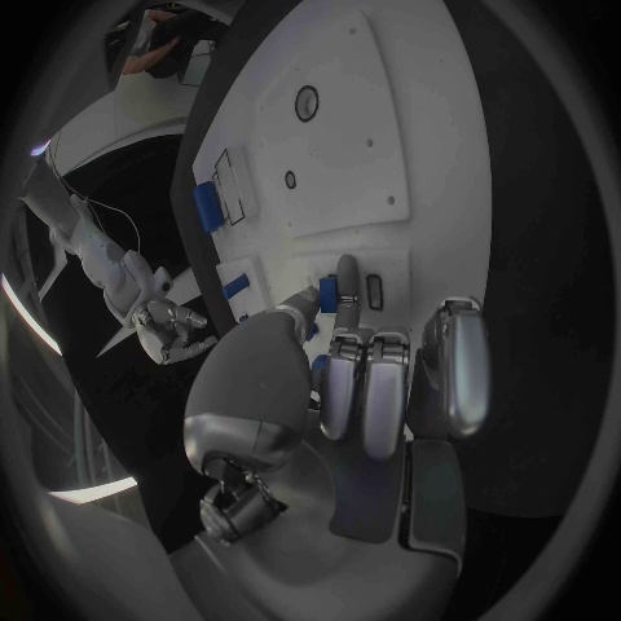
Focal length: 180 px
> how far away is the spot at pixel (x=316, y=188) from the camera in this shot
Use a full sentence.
The spot at pixel (x=316, y=188) sits 11.8 centimetres from the camera.
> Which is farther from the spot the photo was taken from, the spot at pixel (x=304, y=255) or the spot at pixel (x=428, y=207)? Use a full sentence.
Checking the spot at pixel (x=304, y=255) against the spot at pixel (x=428, y=207), the farther from the camera turns out to be the spot at pixel (x=304, y=255).
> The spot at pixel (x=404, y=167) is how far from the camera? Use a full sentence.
The distance from the camera to the spot at pixel (x=404, y=167) is 7.8 centimetres.
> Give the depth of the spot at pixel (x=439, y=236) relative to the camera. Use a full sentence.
The distance from the camera to the spot at pixel (x=439, y=236) is 8.6 centimetres.
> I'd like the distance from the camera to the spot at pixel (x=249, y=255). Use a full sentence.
From the lens, the spot at pixel (x=249, y=255) is about 23.2 centimetres away.
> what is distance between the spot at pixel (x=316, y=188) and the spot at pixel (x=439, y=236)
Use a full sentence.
Taking depth into account, the spot at pixel (x=316, y=188) and the spot at pixel (x=439, y=236) are 8.7 centimetres apart.
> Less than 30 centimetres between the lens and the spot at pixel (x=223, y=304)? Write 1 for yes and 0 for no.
0
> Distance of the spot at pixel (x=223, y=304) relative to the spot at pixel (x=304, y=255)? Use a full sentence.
distance from the spot at pixel (x=304, y=255) to the spot at pixel (x=223, y=304) is roughly 34.6 centimetres
